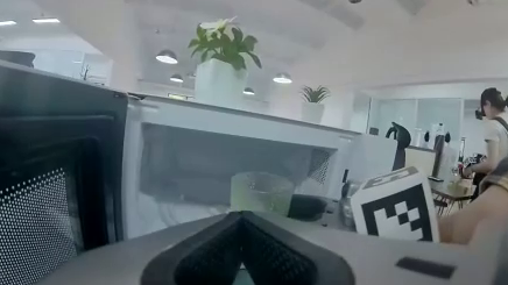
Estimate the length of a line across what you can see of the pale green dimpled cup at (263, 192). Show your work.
Physical size: about 6.8 cm
Endpoints: (231, 189), (291, 196)
Size in pixels = sqrt((291 - 231)^2 + (196 - 189)^2) = 60 px
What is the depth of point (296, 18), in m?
3.604
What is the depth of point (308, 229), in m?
0.076
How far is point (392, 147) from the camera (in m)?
0.246
